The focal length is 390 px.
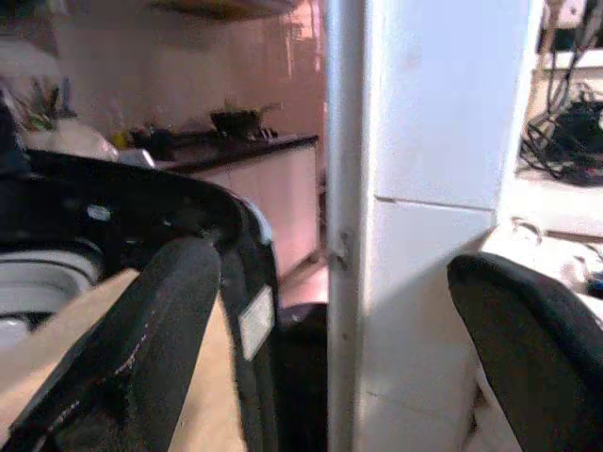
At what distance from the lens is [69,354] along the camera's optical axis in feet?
0.198

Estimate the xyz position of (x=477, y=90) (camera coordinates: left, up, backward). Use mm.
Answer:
(-163, 128, -360)

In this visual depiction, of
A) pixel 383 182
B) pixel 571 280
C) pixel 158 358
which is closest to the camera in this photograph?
pixel 158 358

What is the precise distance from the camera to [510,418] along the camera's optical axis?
7.9 centimetres

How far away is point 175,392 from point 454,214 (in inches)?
15.02

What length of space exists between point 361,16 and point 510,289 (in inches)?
14.48

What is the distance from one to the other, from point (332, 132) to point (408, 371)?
1.046 feet

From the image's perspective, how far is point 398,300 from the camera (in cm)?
46.7

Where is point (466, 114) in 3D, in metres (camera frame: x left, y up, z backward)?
(-0.157, 0.108, -0.370)

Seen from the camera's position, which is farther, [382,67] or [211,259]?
[382,67]

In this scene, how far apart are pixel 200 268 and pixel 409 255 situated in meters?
0.382

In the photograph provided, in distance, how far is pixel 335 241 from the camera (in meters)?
0.505

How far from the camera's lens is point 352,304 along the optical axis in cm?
49.1

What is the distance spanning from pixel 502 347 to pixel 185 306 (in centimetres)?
6.6

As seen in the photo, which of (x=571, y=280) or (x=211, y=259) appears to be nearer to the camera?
(x=211, y=259)

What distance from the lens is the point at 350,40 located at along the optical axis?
15.17 inches

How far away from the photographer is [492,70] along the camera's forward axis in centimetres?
35.0

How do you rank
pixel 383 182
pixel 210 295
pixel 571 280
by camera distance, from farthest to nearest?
pixel 383 182 → pixel 571 280 → pixel 210 295

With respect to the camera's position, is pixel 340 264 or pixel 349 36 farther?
pixel 340 264

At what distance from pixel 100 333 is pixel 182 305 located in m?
0.017

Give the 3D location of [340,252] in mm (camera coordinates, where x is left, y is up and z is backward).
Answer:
(-47, -35, -498)

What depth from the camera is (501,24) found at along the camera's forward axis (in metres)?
0.336

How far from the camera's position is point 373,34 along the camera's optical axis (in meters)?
0.375
